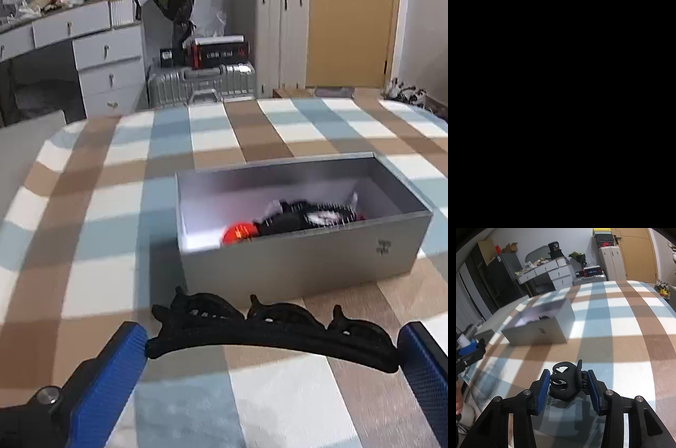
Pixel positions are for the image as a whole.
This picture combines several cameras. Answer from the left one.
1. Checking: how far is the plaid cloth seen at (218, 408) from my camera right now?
It's about 18 cm away.
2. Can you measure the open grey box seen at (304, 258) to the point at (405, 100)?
The distance is about 197 cm.
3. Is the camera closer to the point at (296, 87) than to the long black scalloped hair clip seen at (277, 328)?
nope
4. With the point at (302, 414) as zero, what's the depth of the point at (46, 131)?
The point at (46, 131) is 30 cm farther back.
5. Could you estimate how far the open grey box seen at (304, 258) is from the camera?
I'd estimate 21 cm.
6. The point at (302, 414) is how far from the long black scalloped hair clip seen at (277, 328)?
About 10 cm apart.
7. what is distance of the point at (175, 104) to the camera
138 cm or so.
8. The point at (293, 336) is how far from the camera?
11 cm, roughly.
